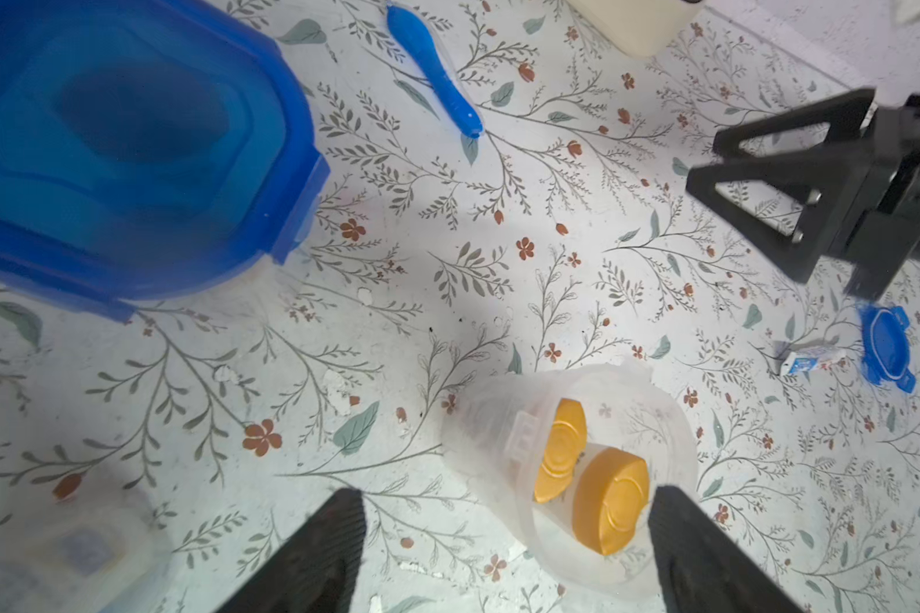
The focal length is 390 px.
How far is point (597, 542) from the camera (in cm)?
15.8
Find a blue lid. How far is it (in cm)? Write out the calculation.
Location: (886, 360)
Edge pixels: (886, 308), (889, 380)
Apparent span = √((889 - 886)² + (380 - 308)²) = 72 px
Actual span ≈ 8.6 cm
Distance = focal length × actual span / apparent span = 390 × 8.6 / 72 = 46.6 cm
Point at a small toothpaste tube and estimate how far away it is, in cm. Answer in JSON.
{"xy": [805, 358], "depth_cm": 38.4}
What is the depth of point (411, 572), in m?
0.23
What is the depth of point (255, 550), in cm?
20.5
